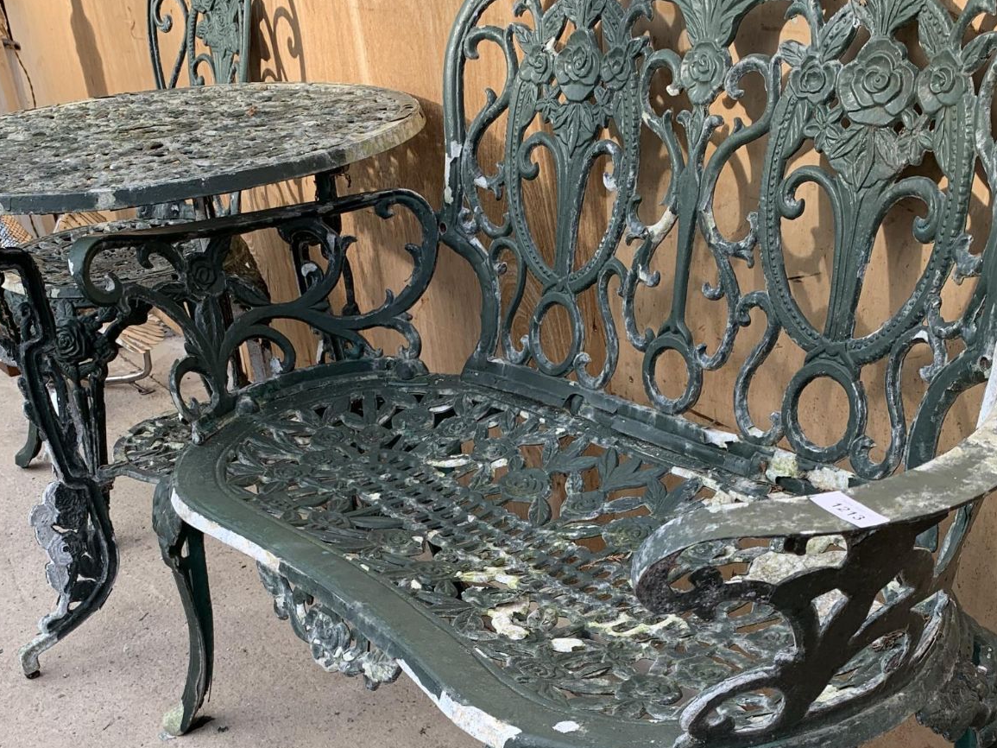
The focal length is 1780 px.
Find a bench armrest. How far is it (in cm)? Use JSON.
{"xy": [840, 567], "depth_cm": 104.7}
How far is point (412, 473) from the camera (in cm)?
155.8
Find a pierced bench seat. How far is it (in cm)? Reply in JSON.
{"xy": [494, 554], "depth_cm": 141.1}
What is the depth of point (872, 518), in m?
1.011
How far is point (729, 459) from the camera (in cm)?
147.4
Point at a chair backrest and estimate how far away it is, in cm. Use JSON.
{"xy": [752, 136], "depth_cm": 139.8}
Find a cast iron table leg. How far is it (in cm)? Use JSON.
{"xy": [65, 432], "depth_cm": 189.4}
